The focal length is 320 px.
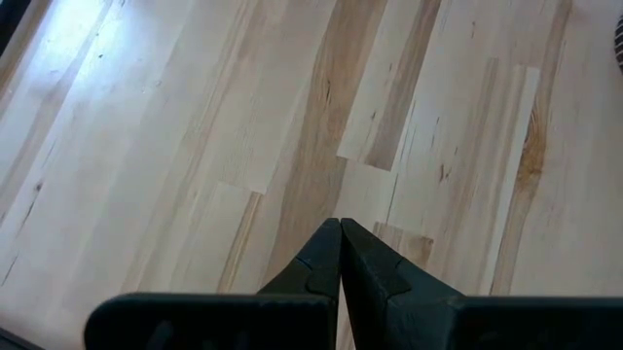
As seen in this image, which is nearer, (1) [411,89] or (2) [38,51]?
(1) [411,89]

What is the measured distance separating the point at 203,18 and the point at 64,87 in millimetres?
152

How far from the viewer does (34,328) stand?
0.842ft

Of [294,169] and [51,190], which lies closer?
[294,169]

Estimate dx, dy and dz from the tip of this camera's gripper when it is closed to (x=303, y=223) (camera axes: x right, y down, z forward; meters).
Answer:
(-0.018, 0.016, 0.136)

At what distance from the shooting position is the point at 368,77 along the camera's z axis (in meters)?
0.263

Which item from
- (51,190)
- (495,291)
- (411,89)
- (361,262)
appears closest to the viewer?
(361,262)

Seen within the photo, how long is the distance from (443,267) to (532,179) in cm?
9.3

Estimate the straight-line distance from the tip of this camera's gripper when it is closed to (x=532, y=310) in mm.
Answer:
76

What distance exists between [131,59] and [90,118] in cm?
6.8

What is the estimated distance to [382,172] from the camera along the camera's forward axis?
245mm

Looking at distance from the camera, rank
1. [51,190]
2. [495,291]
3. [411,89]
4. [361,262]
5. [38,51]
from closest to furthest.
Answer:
[361,262]
[495,291]
[411,89]
[51,190]
[38,51]

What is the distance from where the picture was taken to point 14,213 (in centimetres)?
28.2

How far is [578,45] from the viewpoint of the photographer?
0.244m

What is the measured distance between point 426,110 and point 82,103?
1.031 ft

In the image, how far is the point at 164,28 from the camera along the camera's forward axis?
0.301m

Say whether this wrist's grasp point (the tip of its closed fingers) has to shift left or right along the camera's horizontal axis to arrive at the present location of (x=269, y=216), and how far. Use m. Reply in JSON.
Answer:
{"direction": "left", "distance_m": 0.046}

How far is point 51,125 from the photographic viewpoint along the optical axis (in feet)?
0.971

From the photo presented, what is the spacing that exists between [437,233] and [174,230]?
20.7 centimetres

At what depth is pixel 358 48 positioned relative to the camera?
27.0 centimetres

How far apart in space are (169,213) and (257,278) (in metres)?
0.093

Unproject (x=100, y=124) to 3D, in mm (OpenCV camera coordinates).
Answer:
(-197, -49, 289)

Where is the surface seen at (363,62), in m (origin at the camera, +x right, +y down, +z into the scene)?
(0.042, -0.098, 0.266)

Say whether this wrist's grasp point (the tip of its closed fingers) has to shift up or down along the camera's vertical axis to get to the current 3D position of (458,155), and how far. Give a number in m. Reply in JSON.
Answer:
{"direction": "up", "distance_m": 0.037}

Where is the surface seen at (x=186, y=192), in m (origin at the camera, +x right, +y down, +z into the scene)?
(-0.107, 0.012, 0.264)

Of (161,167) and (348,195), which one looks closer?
(348,195)

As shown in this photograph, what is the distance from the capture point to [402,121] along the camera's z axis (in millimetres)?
251
